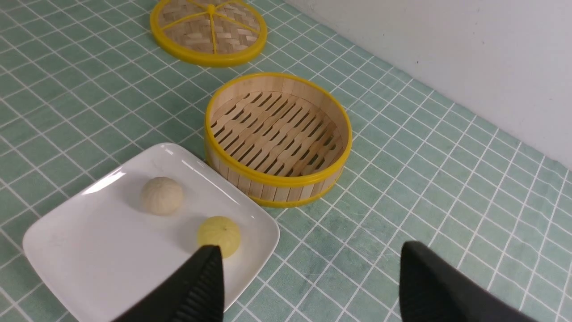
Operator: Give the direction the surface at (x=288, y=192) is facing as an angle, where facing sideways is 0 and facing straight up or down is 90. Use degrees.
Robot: about 0°
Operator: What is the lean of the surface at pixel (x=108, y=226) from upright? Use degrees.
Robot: about 89°
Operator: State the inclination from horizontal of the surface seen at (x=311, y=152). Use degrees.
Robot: about 2°
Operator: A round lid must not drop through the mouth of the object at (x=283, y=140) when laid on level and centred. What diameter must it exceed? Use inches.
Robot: about 8.5 inches
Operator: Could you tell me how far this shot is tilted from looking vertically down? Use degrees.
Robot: about 41°
